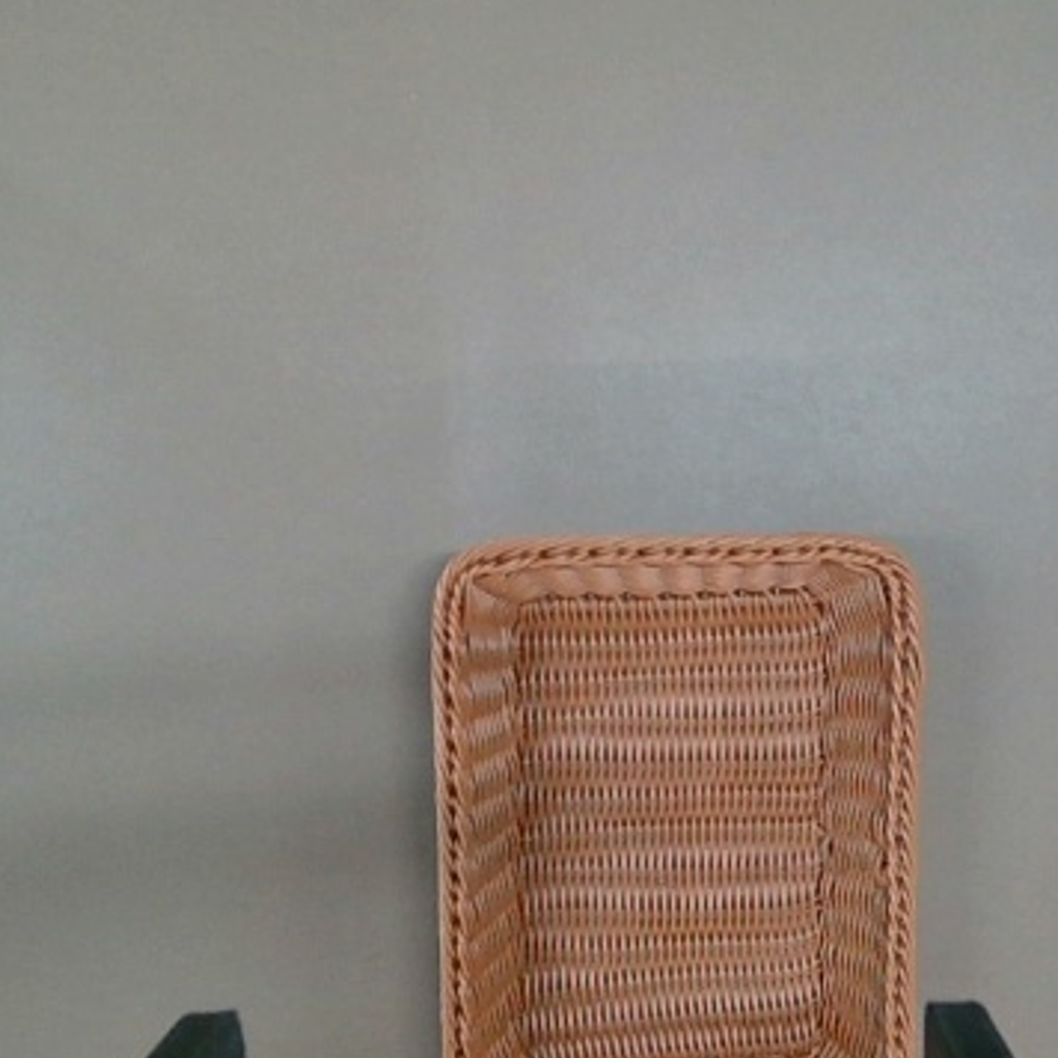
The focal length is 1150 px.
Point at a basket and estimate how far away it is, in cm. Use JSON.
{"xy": [673, 720], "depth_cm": 63.3}
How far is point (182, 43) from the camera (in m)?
0.588
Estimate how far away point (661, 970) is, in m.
0.649
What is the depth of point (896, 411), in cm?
62.2
